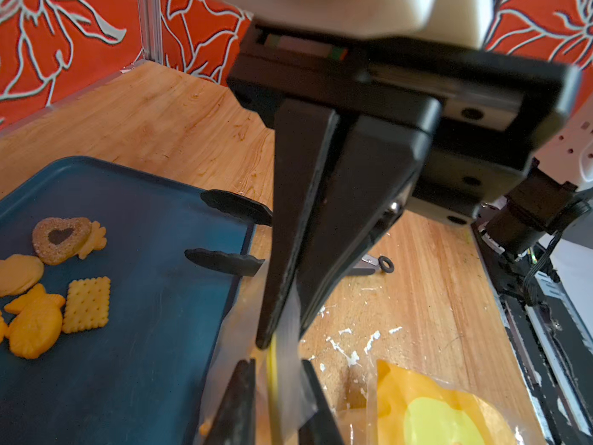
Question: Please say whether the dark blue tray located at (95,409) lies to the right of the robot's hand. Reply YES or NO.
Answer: NO

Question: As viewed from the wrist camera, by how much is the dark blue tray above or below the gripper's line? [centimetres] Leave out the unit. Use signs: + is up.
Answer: -13.1

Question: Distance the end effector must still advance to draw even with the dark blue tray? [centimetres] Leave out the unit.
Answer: 6.6

